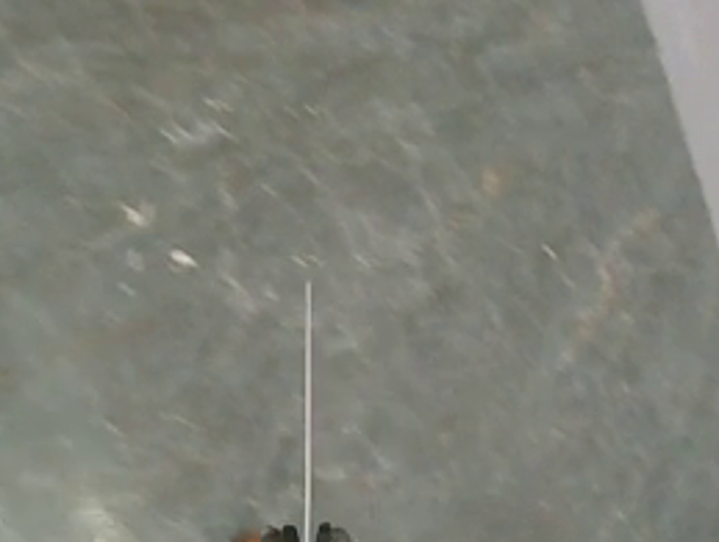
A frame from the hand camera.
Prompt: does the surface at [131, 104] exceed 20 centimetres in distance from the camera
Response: Yes.

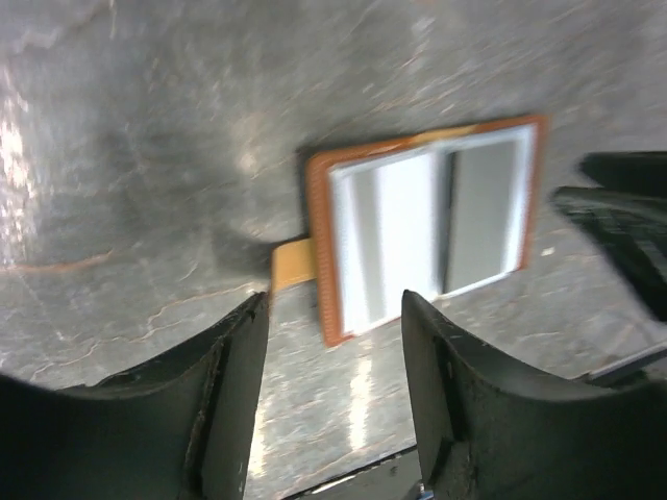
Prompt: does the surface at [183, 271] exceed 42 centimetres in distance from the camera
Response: No.

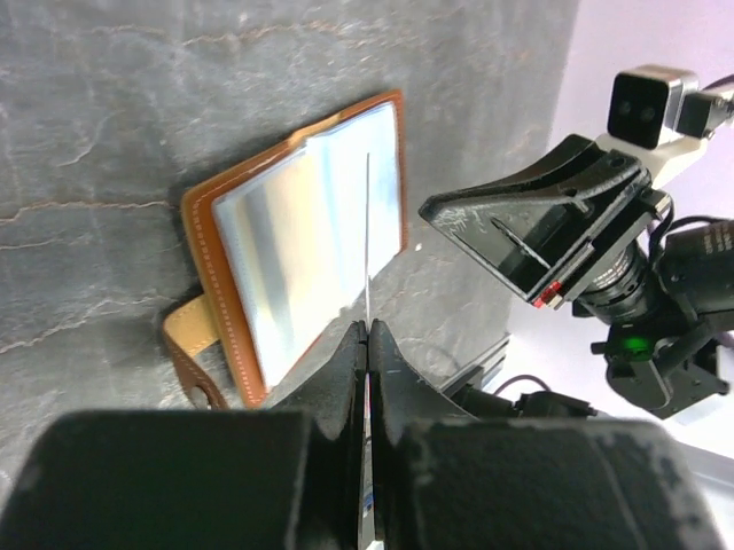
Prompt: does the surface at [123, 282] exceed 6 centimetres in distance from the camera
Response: Yes.

